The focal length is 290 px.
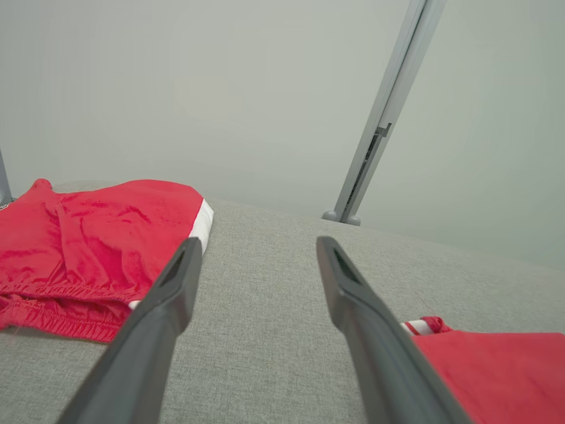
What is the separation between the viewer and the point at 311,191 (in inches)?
32.46

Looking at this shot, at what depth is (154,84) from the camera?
0.687 m

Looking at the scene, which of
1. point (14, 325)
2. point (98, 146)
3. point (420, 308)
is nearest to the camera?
point (14, 325)

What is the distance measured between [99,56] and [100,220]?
0.542m

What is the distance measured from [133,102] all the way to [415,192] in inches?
30.90

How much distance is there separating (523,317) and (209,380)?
377 mm

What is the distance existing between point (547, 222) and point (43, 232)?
120.4 centimetres

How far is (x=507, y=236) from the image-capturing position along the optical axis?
901 mm

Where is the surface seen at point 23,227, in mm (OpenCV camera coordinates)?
(-278, 16, 286)

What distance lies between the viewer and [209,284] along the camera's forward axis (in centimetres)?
27.6

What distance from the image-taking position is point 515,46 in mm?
668

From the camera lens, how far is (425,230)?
0.887 meters

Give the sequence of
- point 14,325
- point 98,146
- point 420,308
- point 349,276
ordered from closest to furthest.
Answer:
point 349,276, point 14,325, point 420,308, point 98,146

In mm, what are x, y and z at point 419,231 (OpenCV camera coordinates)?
(411, 60, 886)

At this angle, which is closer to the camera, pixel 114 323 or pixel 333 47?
pixel 114 323

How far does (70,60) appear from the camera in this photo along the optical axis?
654 millimetres

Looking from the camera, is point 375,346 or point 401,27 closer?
point 375,346

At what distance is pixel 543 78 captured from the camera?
699mm

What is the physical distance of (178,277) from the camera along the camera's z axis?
0.078 metres

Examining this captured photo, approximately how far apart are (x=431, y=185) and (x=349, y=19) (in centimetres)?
46.9

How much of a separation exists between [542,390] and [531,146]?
31.10 inches

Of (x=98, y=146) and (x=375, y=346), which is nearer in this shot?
(x=375, y=346)

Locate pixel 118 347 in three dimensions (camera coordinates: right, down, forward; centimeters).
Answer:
(-3.5, 2.9, 5.7)
